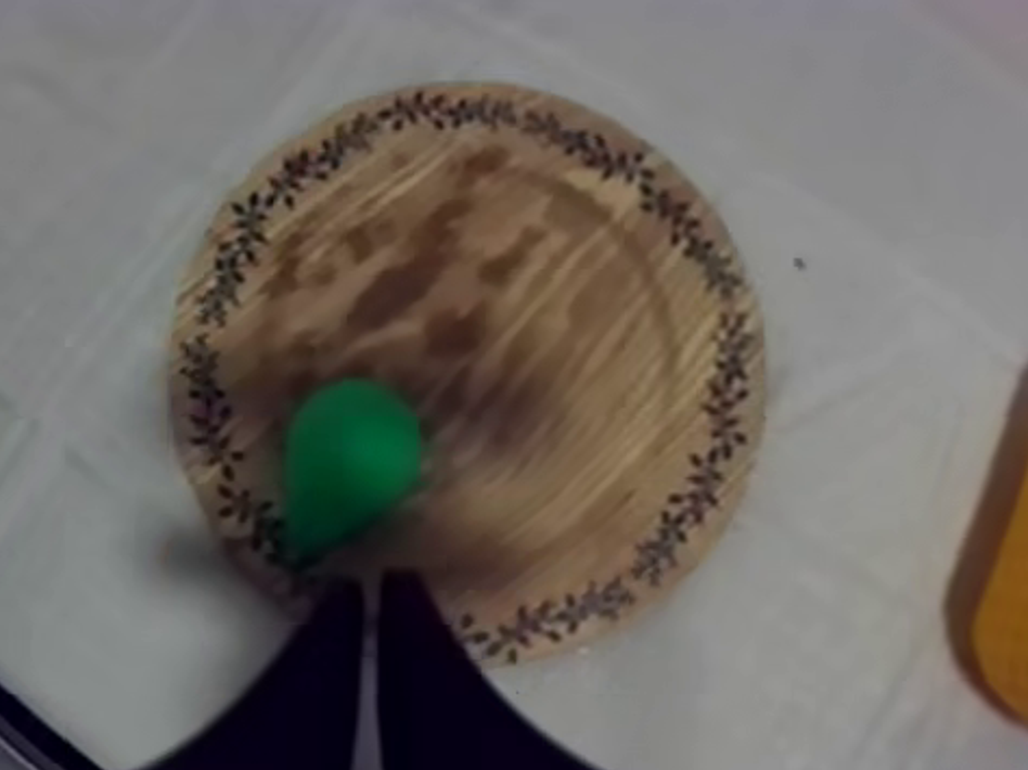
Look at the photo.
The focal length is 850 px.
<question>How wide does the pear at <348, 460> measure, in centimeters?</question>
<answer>Approximately 7.3 cm.</answer>
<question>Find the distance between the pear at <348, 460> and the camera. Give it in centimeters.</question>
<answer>About 36.6 cm from the camera.</answer>
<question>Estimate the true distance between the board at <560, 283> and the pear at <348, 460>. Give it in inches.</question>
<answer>About 5.9 in, straight-line.</answer>
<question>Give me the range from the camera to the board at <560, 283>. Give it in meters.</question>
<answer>About 0.428 m from the camera.</answer>
